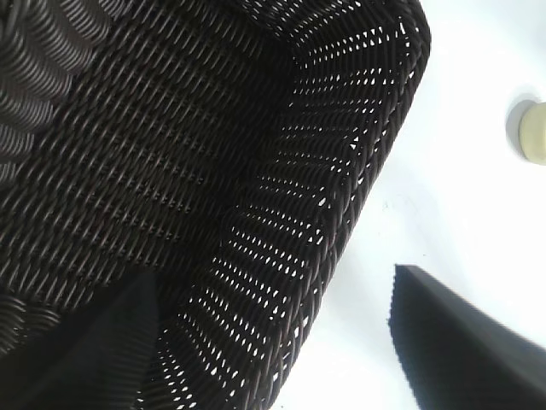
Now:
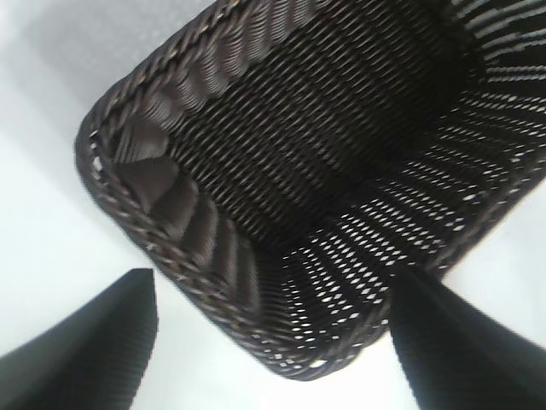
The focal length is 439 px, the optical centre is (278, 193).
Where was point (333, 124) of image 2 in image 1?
[165, 165]
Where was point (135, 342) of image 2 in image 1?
on the gripper
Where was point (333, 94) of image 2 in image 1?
[152, 133]
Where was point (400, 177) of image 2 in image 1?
[257, 196]
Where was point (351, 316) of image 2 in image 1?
[239, 387]
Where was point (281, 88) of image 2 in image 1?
[86, 147]
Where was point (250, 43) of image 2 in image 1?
[10, 115]
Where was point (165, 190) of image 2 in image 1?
out of view
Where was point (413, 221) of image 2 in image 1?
[277, 247]
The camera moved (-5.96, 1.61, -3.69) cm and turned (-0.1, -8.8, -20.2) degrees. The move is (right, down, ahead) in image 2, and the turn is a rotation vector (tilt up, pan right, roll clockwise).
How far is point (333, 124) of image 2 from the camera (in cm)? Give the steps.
In image 1: (165, 165)
Lens distortion: small
With the camera's turn undone = (165, 165) rotated by (0.1, 8.8, 20.2) degrees = (250, 140)
Shift in x = 250 − 333 = -83 px
Pixels from centre = 250 − 278 = -28 px
Depth = (focal length × move right − pixels from centre × move ahead) ÷ shift = (439 × (-5.96) − (-28) × (-3.69)) ÷ (-83) = (-2616.44 − 103.32) ÷ (-83) = -2719.76 ÷ (-83) = 32.8 cm
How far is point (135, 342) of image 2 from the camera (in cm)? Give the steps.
In image 1: it moves with the camera, so can't triangulate
Depth ≈ 10.5 cm
